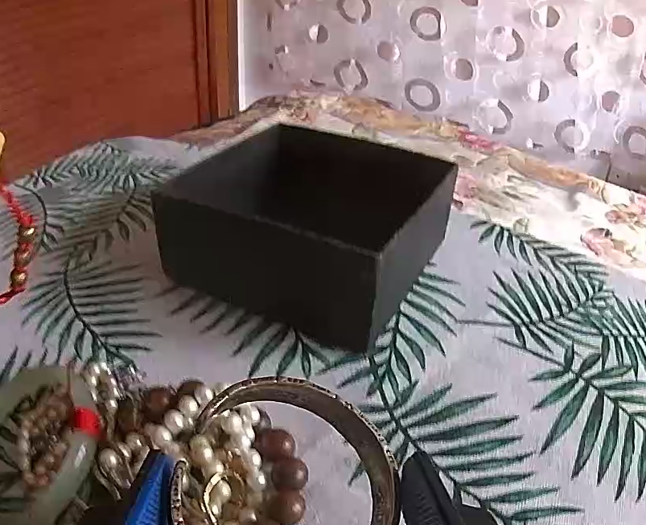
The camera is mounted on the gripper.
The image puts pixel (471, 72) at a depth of 190.3 centimeters.
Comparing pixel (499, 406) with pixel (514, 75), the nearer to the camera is pixel (499, 406).
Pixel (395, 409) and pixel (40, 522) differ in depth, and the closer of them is pixel (40, 522).
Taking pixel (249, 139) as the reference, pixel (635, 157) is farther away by 141.3 centimeters.
